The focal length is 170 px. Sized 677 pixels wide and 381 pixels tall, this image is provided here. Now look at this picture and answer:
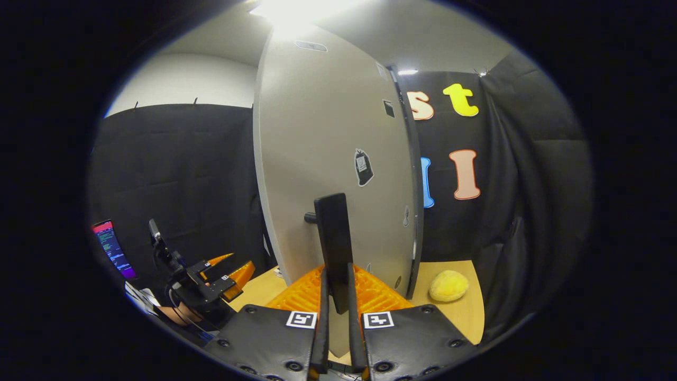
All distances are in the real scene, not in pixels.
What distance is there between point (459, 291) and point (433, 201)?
0.587 meters

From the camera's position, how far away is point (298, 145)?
0.140 m

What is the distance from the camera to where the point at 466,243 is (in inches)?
30.72

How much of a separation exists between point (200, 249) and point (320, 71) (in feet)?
4.453

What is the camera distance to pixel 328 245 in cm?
13.0

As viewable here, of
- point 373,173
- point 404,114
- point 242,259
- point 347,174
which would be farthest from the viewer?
point 242,259

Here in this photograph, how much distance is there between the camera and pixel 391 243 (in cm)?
28.3

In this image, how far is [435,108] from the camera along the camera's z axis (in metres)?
0.762

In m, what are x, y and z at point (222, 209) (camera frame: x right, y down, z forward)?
(-0.960, 0.144, 1.151)

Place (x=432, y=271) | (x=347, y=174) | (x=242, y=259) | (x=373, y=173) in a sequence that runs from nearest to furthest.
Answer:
(x=347, y=174)
(x=373, y=173)
(x=432, y=271)
(x=242, y=259)

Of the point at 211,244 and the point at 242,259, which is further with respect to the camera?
the point at 242,259

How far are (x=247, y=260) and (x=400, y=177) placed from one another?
139.5cm

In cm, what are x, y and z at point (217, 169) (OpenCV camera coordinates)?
(-96.3, -22.1, 106.5)

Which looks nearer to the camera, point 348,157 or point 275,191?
point 275,191

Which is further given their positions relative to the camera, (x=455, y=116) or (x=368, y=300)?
(x=455, y=116)

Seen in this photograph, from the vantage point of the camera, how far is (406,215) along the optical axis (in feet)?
1.136

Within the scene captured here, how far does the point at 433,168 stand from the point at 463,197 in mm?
258

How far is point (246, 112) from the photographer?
1.059 meters

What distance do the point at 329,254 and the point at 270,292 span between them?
2.940 ft

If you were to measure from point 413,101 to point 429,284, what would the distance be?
44.51 inches

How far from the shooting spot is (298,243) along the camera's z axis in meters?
0.140

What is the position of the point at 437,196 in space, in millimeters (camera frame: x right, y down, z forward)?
(556, 11, 848)

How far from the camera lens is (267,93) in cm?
11.4
